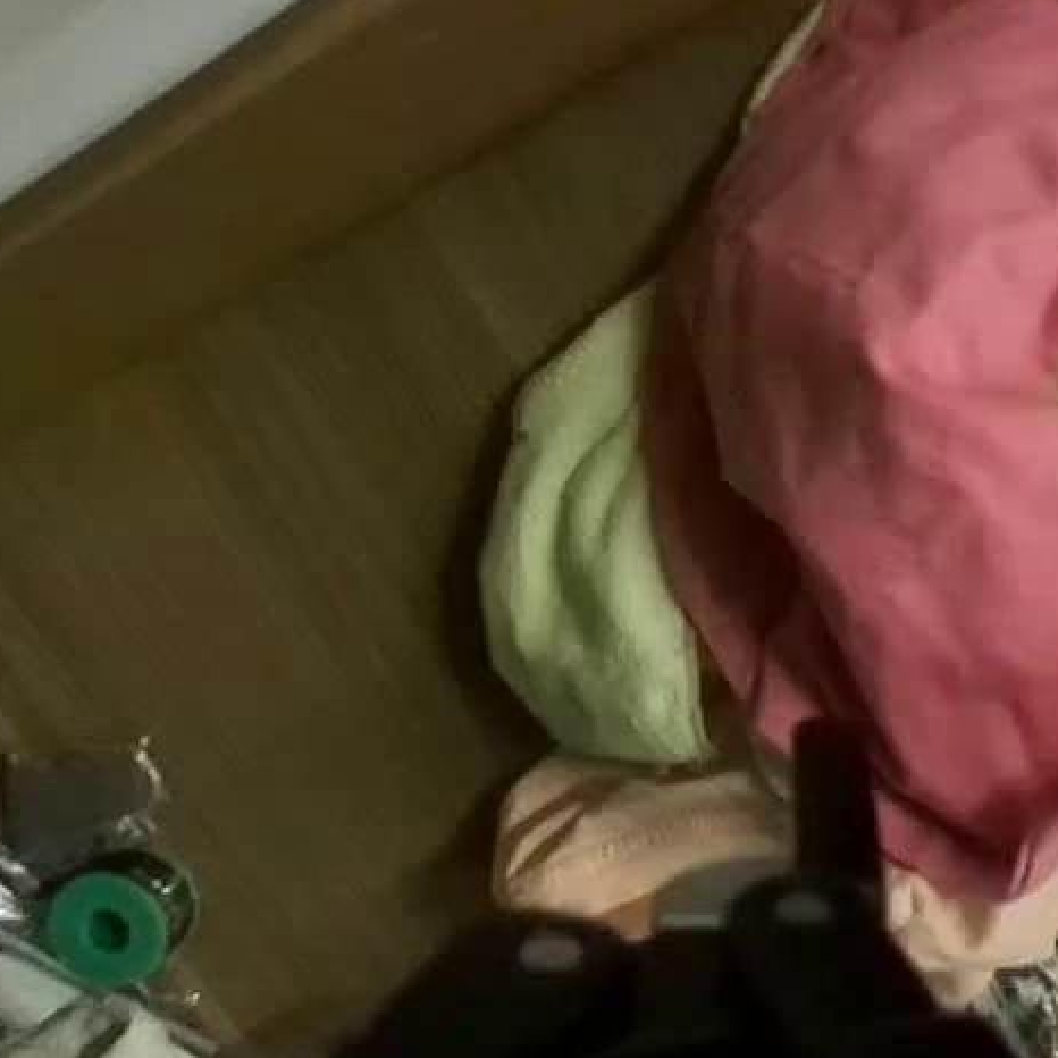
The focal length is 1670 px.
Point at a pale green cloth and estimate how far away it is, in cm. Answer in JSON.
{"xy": [589, 632], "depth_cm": 59.4}
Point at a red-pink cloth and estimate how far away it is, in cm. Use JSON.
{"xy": [961, 586], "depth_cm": 51.6}
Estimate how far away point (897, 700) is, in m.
0.53
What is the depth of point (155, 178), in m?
0.37
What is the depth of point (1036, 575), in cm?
51.6
